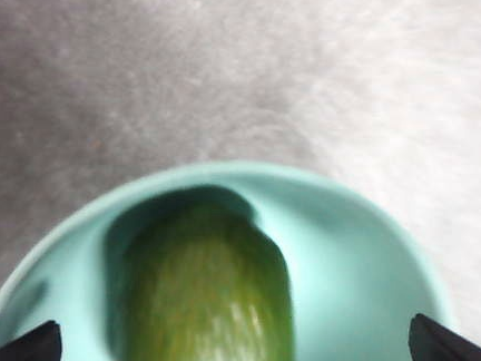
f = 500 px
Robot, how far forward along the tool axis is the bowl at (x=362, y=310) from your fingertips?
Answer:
0.037 m
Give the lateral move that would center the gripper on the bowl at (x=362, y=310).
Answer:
0.039 m to the right
